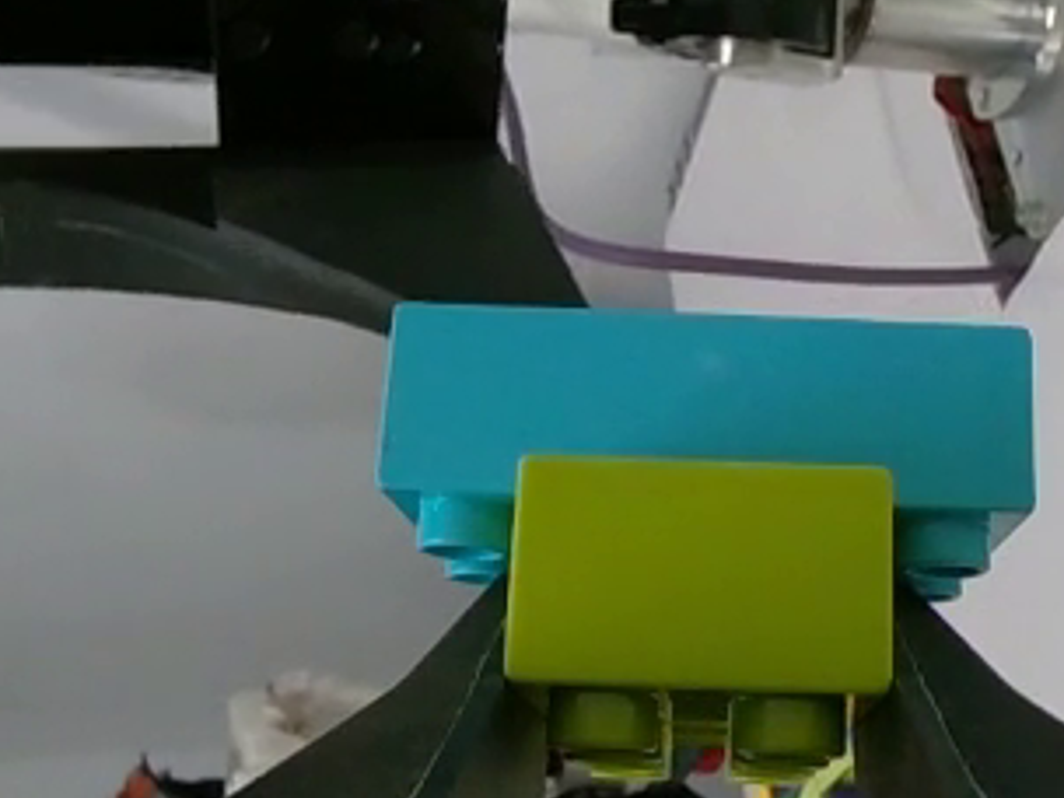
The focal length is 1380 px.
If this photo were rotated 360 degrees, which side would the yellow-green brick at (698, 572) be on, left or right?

right

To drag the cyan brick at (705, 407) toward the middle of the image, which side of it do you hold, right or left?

left

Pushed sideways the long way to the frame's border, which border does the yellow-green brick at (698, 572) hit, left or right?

left

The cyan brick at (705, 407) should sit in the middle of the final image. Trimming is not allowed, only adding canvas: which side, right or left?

right

